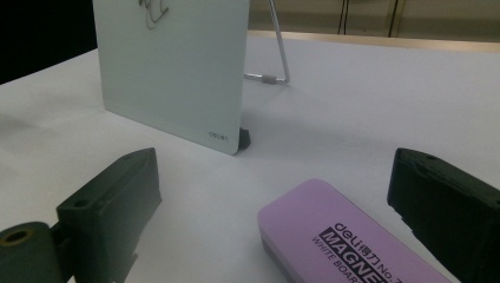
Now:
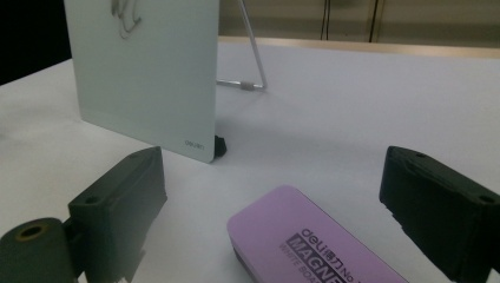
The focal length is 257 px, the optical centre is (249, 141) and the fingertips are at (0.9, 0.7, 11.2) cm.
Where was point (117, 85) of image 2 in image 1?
[142, 75]
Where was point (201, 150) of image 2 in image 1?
[225, 142]
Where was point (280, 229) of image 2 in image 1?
[311, 222]
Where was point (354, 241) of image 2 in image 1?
[390, 237]
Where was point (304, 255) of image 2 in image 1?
[339, 249]
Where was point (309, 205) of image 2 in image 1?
[341, 200]
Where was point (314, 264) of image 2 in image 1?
[349, 259]
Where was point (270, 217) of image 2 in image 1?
[301, 210]
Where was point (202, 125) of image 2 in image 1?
[227, 117]
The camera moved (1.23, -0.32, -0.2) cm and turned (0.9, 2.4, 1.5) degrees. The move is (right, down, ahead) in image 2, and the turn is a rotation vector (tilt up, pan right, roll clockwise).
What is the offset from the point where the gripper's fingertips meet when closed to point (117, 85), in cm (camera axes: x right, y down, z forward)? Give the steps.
In image 1: (142, 75)
Lens distortion: small
With the camera's turn undone = (142, 75) rotated by (-0.9, -2.4, -1.5) degrees = (128, 81)
Disparity in x = 128 − 117 = 11 px
Pixels from centre = 128 − 249 = -121 px
Depth = (focal length × move right − pixels from centre × move ahead) / disparity = (257 × 1.23 − (-121) × (-0.2)) / 11 = (316.11 − 24.2) / 11 = 291.91 / 11 = 26.5 cm
Right of the camera = (x − centre x) × depth / focal length = (117 − 249) × 26.5 / 257 = -13.6 cm
Down from the camera = (y − centre y) × depth / focal length = (85 − 141) × 26.5 / 257 = -5.8 cm
Offset = (right, down, depth) − fingertips = (-13.6, -5.8, 26.5) − (0.9, 0.7, 11.2) = (-14.5, -6.5, 15.3) cm
Between the fingers? no
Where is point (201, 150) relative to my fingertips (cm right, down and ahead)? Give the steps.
In image 1: (225, 142)
Lens distortion: small
With the camera's turn undone = (225, 142) rotated by (-0.9, -2.4, -1.5) degrees = (214, 147)
Disparity in x = 214 − 201 = 13 px
Pixels from centre = 214 − 249 = -35 px
Depth = (focal length × move right − pixels from centre × move ahead) / disparity = (257 × 1.23 − (-35) × (-0.2)) / 13 = (316.11 − 7) / 13 = 309.11 / 13 = 23.8 cm
Right of the camera = (x − centre x) × depth / focal length = (201 − 249) × 23.8 / 257 = -4.4 cm
Down from the camera = (y − centre y) × depth / focal length = (150 − 141) × 23.8 / 257 = 0.8 cm
Offset = (right, down, depth) − fingertips = (-4.4, 0.8, 23.8) − (0.9, 0.7, 11.2) = (-5.3, 0.1, 12.6) cm
Between the fingers? no
